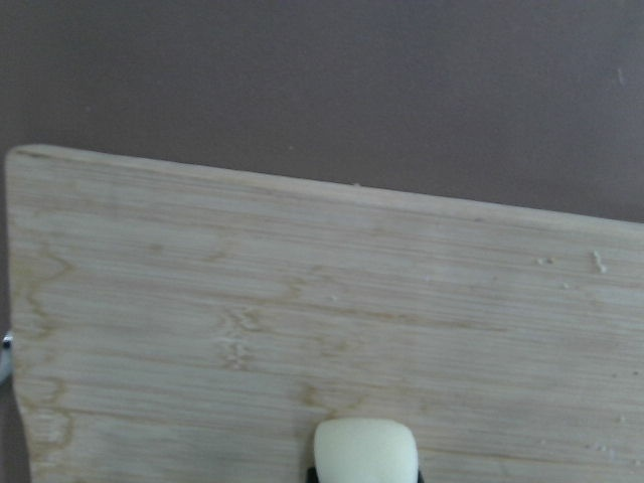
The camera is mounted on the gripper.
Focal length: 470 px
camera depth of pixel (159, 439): 6.5 in
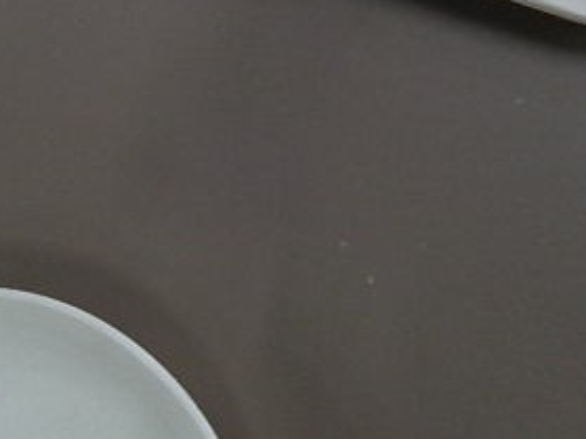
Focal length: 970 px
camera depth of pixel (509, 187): 12.3 in
